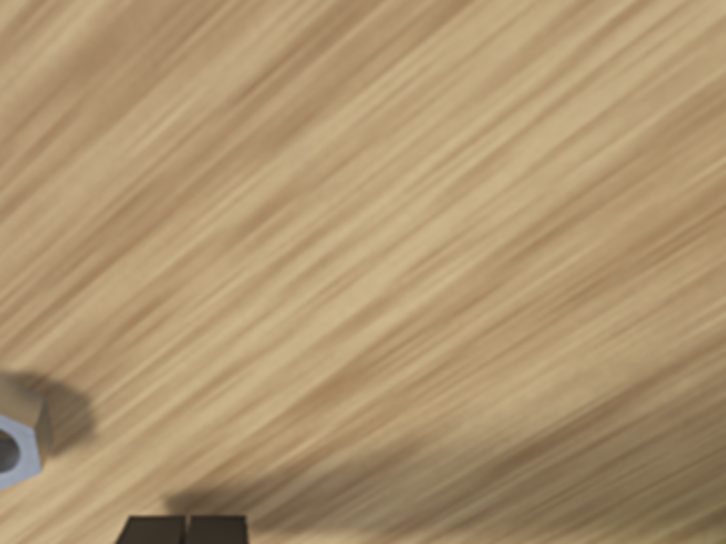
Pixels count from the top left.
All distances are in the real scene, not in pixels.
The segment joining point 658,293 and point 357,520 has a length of 3.8 centimetres.
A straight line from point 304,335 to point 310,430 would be 1.1 centimetres long.
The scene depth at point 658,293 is 9.0 centimetres.
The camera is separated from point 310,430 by 9.9 centimetres.
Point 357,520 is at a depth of 10.5 centimetres.
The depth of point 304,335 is 9.3 centimetres.
